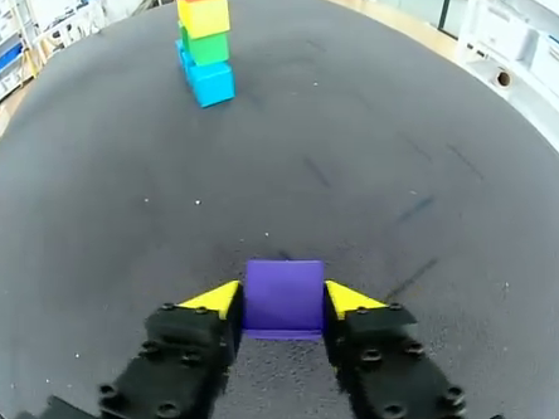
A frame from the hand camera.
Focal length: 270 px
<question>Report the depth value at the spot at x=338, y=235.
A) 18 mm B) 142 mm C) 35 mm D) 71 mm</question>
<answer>B)</answer>
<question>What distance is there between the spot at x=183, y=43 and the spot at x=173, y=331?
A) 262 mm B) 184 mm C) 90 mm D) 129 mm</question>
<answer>A)</answer>
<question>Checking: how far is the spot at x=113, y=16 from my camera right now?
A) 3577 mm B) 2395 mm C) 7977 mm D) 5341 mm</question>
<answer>B)</answer>
